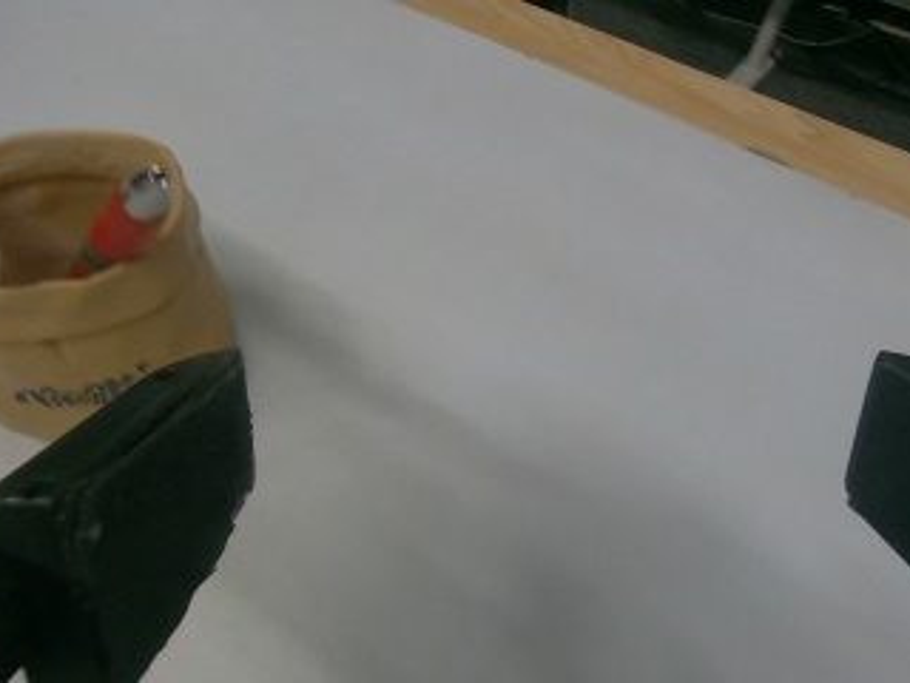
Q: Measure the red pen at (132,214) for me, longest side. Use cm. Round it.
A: 3
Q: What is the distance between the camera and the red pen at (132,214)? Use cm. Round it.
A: 15
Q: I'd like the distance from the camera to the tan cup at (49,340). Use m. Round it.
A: 0.17
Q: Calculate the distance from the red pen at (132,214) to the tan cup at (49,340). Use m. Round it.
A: 0.04
